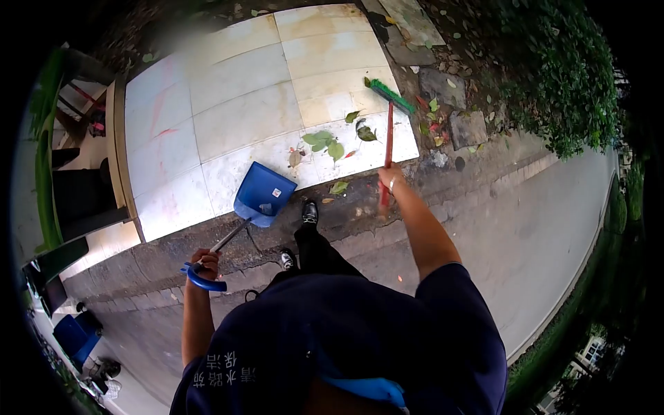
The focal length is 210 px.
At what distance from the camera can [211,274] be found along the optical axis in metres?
0.40

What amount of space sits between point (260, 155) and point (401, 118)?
79.9 cm

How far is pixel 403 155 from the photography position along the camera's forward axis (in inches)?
44.20

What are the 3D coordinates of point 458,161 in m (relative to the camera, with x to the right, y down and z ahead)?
(0.831, -0.312, 1.235)

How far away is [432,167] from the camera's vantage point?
1202 millimetres

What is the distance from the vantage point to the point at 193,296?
1.129 ft

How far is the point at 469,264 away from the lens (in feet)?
5.19

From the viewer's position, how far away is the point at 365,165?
109.3 cm

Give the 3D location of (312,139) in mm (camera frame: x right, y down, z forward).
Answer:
(-114, -347, 1039)

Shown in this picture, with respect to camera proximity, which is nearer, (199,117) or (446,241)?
(446,241)

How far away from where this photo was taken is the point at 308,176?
3.475 ft

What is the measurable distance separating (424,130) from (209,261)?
4.154 ft

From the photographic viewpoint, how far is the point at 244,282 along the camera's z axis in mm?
1177

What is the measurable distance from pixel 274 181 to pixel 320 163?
249 millimetres

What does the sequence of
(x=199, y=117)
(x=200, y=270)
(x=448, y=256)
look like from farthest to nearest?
1. (x=199, y=117)
2. (x=200, y=270)
3. (x=448, y=256)

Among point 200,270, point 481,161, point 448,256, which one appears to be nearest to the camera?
point 448,256

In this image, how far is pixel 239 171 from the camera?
0.99 meters

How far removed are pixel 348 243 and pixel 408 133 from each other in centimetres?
73.4

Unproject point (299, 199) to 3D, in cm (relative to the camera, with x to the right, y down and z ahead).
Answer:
(-18.5, -4.9, 110.5)

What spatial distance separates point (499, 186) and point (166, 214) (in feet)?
8.09

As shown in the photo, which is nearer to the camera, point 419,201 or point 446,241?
point 446,241

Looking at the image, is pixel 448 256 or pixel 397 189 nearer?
pixel 448 256

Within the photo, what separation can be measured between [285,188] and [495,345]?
996 mm
